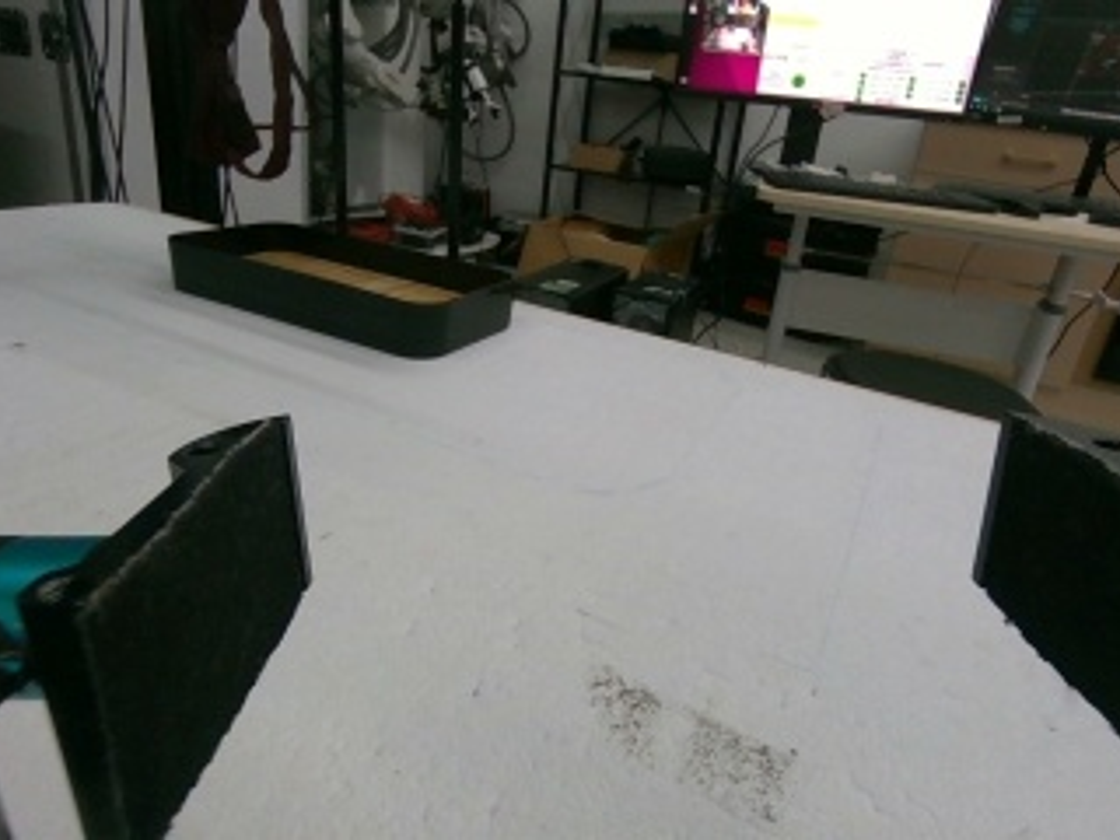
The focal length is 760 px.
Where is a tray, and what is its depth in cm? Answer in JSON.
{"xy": [414, 306], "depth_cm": 38.3}
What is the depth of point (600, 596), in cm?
22.7
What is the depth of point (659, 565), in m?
0.246
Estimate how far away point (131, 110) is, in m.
1.565
